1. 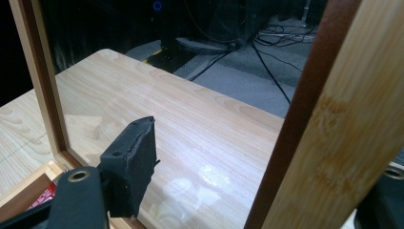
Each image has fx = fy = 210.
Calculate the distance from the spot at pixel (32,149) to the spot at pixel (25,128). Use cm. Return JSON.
{"value_cm": 6.2}
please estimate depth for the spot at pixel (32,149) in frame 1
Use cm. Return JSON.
{"value_cm": 32.7}
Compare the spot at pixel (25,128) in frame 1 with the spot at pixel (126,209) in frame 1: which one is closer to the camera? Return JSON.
{"value": "spot at pixel (126,209) in frame 1"}
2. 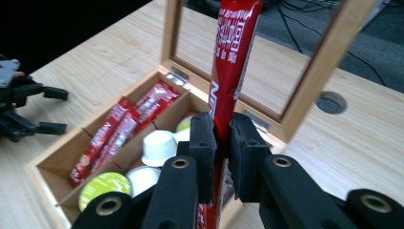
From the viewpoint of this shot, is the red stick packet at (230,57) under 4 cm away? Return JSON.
{"value": false}
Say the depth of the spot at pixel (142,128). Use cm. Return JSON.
{"value_cm": 27.5}
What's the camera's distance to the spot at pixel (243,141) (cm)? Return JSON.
{"value_cm": 7.9}
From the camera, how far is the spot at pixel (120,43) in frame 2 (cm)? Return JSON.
{"value_cm": 50.6}
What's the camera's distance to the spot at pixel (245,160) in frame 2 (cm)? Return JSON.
{"value_cm": 7.6}
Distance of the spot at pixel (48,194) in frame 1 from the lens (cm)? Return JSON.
{"value_cm": 21.0}
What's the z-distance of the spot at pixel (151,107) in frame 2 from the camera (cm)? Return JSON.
{"value_cm": 31.0}
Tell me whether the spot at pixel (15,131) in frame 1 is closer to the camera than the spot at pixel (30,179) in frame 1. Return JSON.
{"value": false}
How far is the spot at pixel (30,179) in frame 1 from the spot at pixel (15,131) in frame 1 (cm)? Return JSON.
{"value_cm": 22.2}
